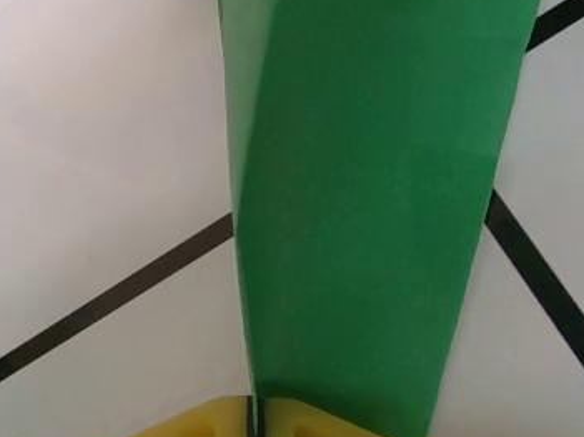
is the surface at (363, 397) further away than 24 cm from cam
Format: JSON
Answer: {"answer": false}
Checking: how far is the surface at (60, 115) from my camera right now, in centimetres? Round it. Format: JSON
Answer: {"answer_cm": 13}
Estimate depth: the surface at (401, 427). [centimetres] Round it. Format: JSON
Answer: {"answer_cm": 9}
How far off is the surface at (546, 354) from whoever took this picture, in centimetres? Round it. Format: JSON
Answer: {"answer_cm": 9}
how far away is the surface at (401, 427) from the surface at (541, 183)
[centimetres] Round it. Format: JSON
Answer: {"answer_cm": 4}
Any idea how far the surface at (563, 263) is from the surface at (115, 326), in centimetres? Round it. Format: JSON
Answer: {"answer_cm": 7}
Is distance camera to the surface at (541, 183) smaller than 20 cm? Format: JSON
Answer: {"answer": true}
